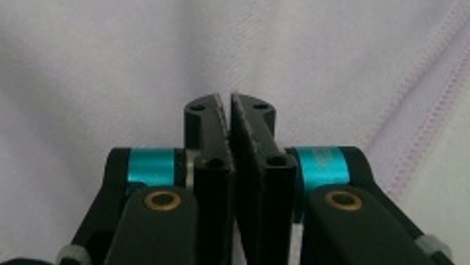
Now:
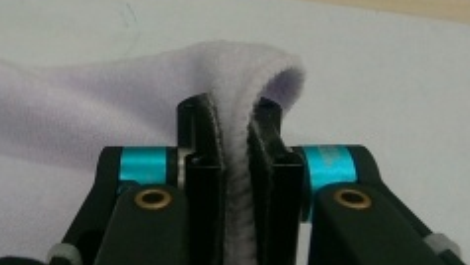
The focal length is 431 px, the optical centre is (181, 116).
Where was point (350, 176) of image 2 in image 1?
on the gripper
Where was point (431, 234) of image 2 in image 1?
on the gripper
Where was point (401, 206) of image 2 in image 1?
on the gripper
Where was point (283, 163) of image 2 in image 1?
on the gripper
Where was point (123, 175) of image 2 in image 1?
on the gripper
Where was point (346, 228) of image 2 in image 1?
on the gripper
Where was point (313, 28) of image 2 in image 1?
out of view
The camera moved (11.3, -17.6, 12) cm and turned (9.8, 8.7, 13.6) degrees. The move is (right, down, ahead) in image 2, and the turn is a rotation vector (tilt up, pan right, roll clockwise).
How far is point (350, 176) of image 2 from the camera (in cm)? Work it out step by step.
Same point in image 1: it moves with the camera, so can't triangulate
Depth: about 7.8 cm
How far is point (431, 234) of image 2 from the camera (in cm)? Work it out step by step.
Same point in image 1: it moves with the camera, so can't triangulate
Depth: about 6.5 cm
